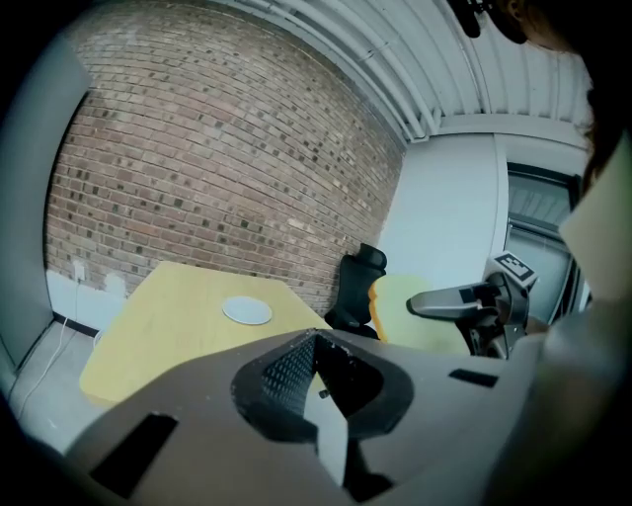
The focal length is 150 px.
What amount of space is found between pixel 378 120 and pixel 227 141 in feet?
4.983

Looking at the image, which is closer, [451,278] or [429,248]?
[451,278]

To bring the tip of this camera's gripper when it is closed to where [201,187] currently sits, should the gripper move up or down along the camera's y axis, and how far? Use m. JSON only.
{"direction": "up", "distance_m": 0.415}

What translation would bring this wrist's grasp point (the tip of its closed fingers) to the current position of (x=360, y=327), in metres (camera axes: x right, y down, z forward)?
(0.408, 0.636, 1.168)

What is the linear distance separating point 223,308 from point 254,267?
56.7 cm

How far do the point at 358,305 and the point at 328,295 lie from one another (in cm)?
30.2

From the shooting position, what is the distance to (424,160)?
1384mm

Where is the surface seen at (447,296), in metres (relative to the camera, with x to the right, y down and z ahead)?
(0.141, 0.047, 0.127)

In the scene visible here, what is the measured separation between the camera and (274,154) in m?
0.817

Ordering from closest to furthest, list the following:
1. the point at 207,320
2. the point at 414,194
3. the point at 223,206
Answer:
the point at 207,320 → the point at 223,206 → the point at 414,194

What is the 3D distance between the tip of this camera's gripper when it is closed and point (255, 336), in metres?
0.335

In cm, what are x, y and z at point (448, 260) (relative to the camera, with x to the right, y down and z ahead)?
(118.1, 5.9, 107.4)

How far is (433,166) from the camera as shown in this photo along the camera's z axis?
1295mm

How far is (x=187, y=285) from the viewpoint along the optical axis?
42.4 centimetres

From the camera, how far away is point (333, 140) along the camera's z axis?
3.308 ft

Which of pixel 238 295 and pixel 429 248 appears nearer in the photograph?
pixel 238 295

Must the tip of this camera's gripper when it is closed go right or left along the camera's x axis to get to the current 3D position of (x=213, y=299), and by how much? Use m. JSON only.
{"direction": "left", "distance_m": 0.344}

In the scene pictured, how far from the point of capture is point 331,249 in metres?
1.267

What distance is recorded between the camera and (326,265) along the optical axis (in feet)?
4.204

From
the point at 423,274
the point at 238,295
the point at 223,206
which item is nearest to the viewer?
the point at 238,295

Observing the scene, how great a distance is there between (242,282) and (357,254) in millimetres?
927

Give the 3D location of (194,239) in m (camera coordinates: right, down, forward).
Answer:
(-0.685, -0.079, 0.698)

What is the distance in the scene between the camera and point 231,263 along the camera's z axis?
0.851m

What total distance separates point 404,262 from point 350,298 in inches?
27.20

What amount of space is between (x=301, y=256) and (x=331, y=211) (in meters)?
0.428

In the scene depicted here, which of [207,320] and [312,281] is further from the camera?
[312,281]

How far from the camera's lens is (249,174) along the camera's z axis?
0.776 m
